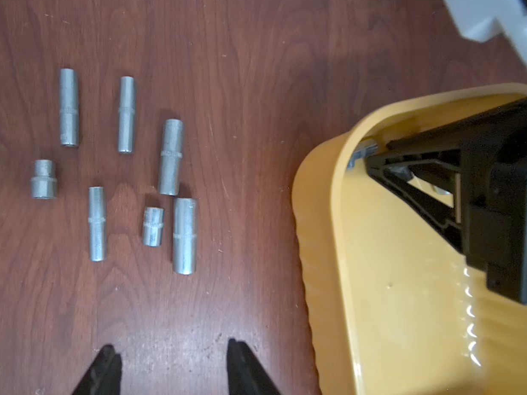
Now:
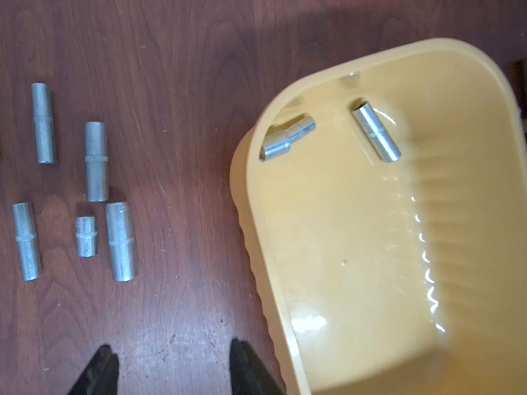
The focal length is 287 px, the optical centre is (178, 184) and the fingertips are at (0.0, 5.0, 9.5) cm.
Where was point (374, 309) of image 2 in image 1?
[413, 335]
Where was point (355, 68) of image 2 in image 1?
[444, 99]
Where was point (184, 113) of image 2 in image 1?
[255, 122]
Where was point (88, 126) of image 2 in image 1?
[169, 122]
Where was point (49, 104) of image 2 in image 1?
[134, 97]
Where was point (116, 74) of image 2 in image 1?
[197, 78]
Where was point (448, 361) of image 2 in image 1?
out of view
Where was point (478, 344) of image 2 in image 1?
[515, 384]
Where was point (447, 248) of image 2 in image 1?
[492, 286]
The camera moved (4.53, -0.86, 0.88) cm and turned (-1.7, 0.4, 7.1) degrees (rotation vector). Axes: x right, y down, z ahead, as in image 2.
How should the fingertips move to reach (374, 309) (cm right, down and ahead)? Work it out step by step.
Match in image 1: (413, 335)
Lens distortion: small
Corrected for the turn = (413, 335) rotated by (1.7, -0.4, -7.1) degrees = (423, 294)
Parallax in x = 423 - 374 = 49 px
Pixels from centre = 423 - 178 = 245 px
Depth = (focal length · move right - pixels from centre · move ahead) / parallax = (287 · 4.53 - 245 · 0.88) / 49 = (1300.11 - 215.6) / 49 = 1084.51 / 49 = 22.1 cm
Right of the camera ≈ 15.1 cm
Down from the camera ≈ 9.0 cm
Offset = (right, down, depth) - fingertips = (15.1, 9.0, 22.1) - (0.0, 5.0, 9.5) = (15.1, 4.0, 12.6) cm
Would closing now pinch that exact spot? no
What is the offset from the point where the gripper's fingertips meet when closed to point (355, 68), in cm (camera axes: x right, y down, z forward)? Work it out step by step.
Match in image 1: (444, 99)
Lens distortion: small
Corrected for the turn = (444, 99) rotated by (1.7, -0.4, -7.1) degrees = (430, 58)
Parallax in x = 430 - 355 = 75 px
Pixels from centre = 430 - 178 = 252 px
Depth = (focal length · move right - pixels from centre · move ahead) / parallax = (287 · 4.53 - 252 · 0.88) / 75 = (1300.11 - 221.76) / 75 = 1078.35 / 75 = 14.4 cm
Right of the camera ≈ 8.9 cm
Down from the camera ≈ -5.5 cm
Offset = (right, down, depth) - fingertips = (8.9, -5.5, 14.4) - (0.0, 5.0, 9.5) = (8.9, -10.5, 4.9) cm
Would closing now pinch that exact spot? no
